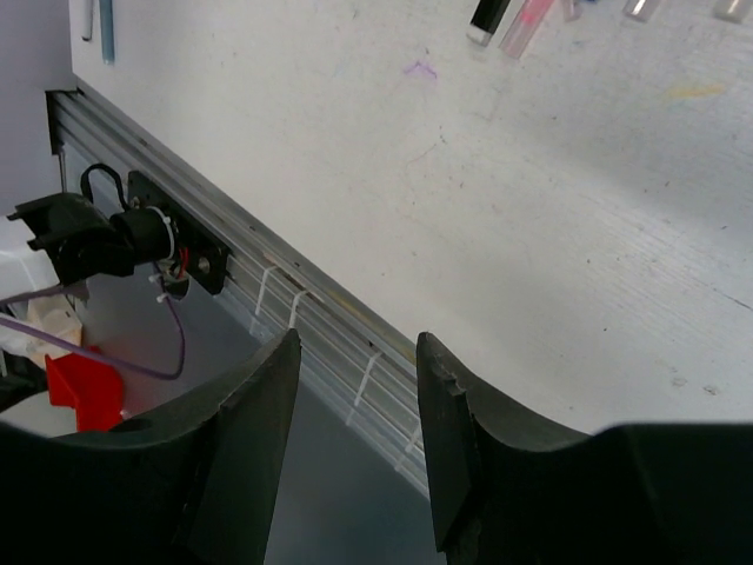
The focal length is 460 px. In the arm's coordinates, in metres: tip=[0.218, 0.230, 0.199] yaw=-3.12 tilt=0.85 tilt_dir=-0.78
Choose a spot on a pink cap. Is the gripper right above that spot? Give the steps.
Pink cap: pixel (526, 24)
Where the gripper would land: (551, 244)
Gap right in the picture ≈ -0.027 m
Gap up in the picture ≈ 0.125 m
Picture right, in the arm's axes = (cos(yaw), sin(yaw)) = (cos(-3.12), sin(-3.12)) = (-1.000, -0.022)
Picture up, in the arm's axes = (-sin(yaw), cos(yaw)) = (0.022, -1.000)
Move = gap right · picture right + gap up · picture up = -0.027 · (-1.000, -0.022) + 0.125 · (0.022, -1.000) = (0.030, -0.124) m
Target = tip + move = (0.218, 0.230) + (0.030, -0.124) = (0.248, 0.106) m
Distance to move = √(0.030² + (-0.124)²) = 0.128 m
Lined up (within 0.02 m)? 0.128 ≥ 0.02, so no
